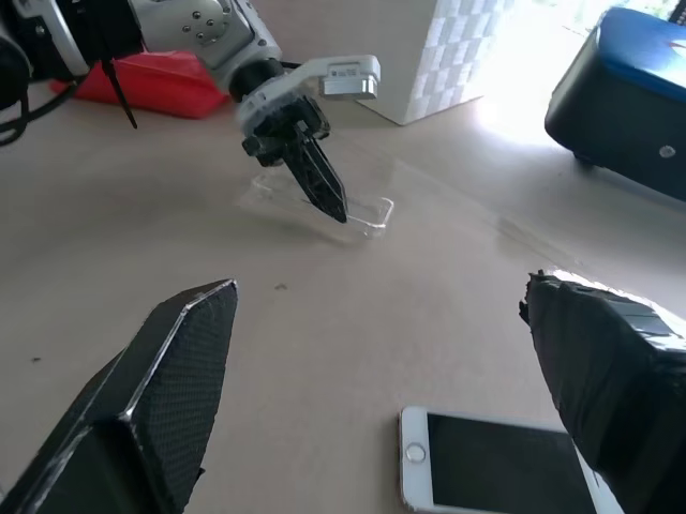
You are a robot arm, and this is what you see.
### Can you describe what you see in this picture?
A robot arm is reaching for a clear plastic item on a pale surface, with a white phone lying between two dark gripper fingers in the foreground and red, white and blue-topped objects in the background.

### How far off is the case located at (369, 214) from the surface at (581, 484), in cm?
24.4 centimetres

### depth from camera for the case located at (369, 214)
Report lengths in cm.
37.6 centimetres

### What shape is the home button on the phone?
Round

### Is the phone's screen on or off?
Off

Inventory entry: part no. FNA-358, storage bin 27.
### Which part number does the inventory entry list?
FNA-358

